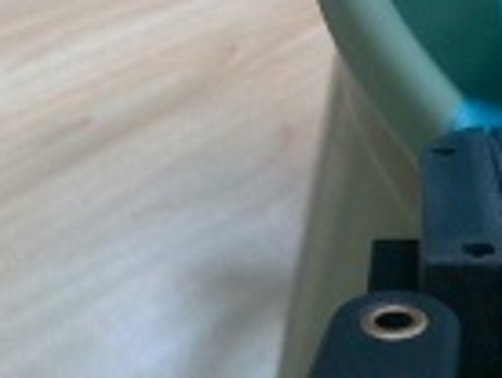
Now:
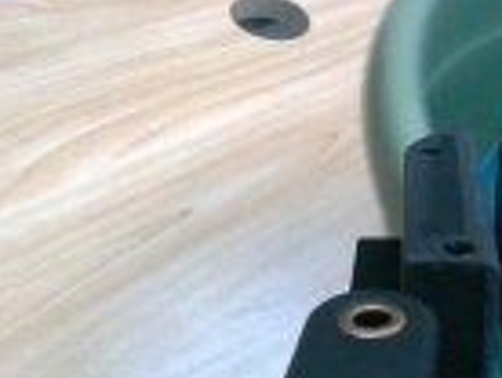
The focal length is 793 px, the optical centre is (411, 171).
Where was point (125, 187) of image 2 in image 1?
[20, 98]
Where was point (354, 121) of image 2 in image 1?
[254, 35]
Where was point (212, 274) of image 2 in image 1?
[117, 177]
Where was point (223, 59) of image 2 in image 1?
out of view
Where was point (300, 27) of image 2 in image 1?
out of view
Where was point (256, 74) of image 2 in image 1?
out of view
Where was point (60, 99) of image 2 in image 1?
out of view
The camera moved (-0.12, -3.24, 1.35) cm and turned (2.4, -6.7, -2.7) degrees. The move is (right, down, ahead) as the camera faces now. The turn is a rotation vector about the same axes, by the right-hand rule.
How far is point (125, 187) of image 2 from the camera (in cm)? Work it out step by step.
In image 1: (20, 98)
Lens distortion: small
With the camera's turn undone = (20, 98) rotated by (-2.4, 6.7, 2.7) degrees = (133, 119)
Shift in y = 119 − 187 = -68 px
Pixels from centre = 119 − 171 = -52 px
Depth = (focal length × move down − pixels from centre × move ahead) ÷ shift = (793 × (-3.24) − (-52) × 1.35) ÷ (-68) = (-2569.32 − (-70.2)) ÷ (-68) = -2499.12 ÷ (-68) = 36.8 cm
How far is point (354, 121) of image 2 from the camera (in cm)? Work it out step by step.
In image 1: (254, 35)
Lens distortion: small
With the camera's turn undone = (254, 35) rotated by (-2.4, 6.7, 2.7) degrees = (355, 66)
Shift in y = 66 − 121 = -55 px
Pixels from centre = 66 − 171 = -105 px
Depth = (focal length × move down − pixels from centre × move ahead) ÷ shift = (793 × (-3.24) − (-105) × 1.35) ÷ (-55) = (-2569.32 − (-141.75)) ÷ (-55) = -2427.57 ÷ (-55) = 44.1 cm
